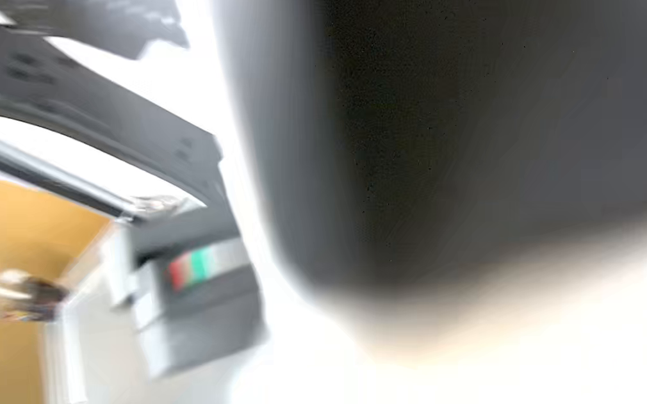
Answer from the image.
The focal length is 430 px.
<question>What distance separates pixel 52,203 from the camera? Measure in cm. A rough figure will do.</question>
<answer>82</answer>
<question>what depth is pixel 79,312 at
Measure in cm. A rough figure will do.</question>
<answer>81</answer>
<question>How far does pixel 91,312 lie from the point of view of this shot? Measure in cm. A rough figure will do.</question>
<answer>78</answer>
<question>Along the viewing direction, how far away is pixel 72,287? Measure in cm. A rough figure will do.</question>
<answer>85</answer>
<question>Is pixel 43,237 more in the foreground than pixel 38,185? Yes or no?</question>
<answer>No.</answer>
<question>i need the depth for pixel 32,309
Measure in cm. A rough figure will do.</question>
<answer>84</answer>
